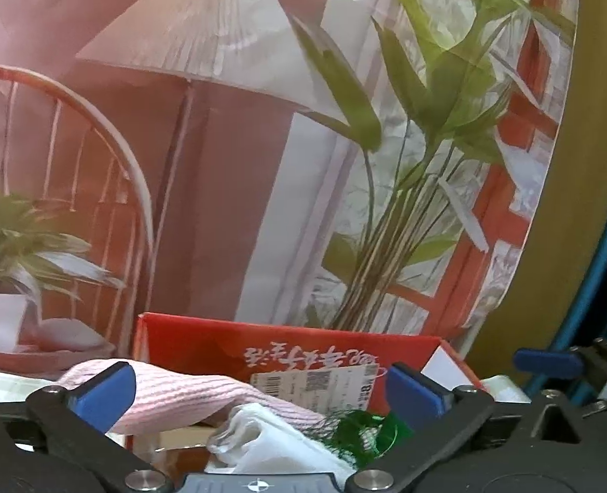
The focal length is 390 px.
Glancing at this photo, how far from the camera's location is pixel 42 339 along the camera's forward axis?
372mm

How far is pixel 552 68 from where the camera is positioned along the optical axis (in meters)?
0.423

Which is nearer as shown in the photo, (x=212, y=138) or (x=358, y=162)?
(x=212, y=138)

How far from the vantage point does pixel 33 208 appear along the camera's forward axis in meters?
0.328

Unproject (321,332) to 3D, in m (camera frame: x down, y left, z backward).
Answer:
(0.077, -0.017, -0.332)

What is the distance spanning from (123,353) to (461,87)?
21.16 inches

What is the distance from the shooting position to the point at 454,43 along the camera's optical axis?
15.32 inches

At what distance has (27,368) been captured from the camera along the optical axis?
14.51 inches

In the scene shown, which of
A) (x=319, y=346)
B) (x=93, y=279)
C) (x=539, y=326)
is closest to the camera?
(x=319, y=346)

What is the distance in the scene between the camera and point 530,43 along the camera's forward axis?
40.5 centimetres

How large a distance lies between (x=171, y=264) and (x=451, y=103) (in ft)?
1.266

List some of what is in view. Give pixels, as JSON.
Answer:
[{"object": "pink towel", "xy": [183, 391]}]

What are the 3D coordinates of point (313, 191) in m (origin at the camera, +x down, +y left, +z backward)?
(-0.062, -0.012, -0.423)

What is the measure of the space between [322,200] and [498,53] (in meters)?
0.311

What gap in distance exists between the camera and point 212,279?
0.434 m

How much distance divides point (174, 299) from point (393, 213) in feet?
0.946

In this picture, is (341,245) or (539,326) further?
(539,326)

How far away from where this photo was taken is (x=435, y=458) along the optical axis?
0.210 feet
